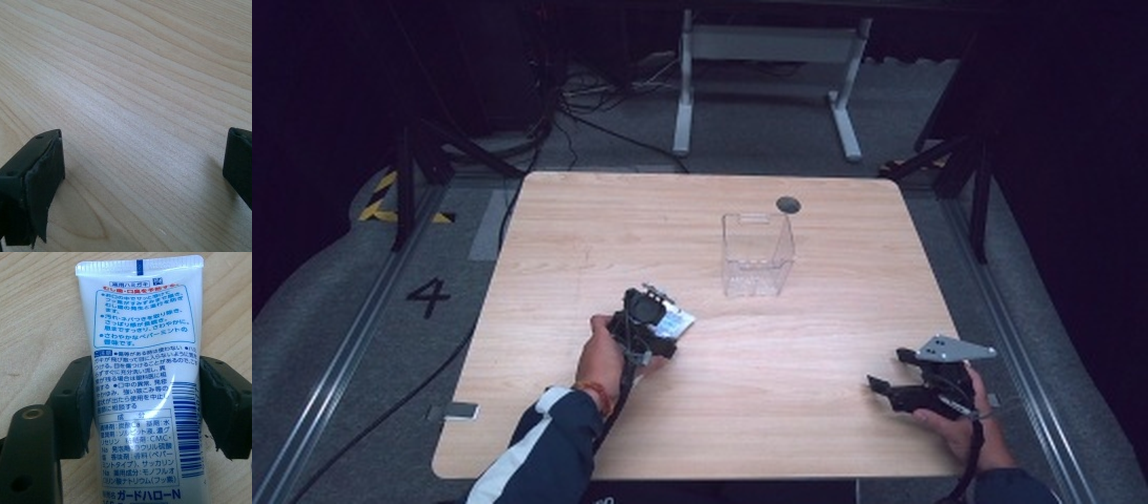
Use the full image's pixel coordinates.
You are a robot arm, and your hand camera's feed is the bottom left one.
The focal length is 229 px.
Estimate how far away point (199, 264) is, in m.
0.098
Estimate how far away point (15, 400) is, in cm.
11.0
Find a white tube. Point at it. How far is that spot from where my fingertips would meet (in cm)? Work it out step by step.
Where the fingertips would meet: at (149, 382), depth ≈ 11.2 cm
White tube: at (143, 372), depth ≈ 8.7 cm
Ahead = object depth - fingertip depth = 8.7 - 11.2 = -2.5 cm
Right of the fingertips ≈ -0.5 cm
Down from the fingertips ≈ -0.4 cm
Total distance = √(ahead² + right² + down²) = √((-2.5)² + (-0.5)² + (-0.4)²) = 2.6 cm
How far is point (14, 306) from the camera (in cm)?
11.7
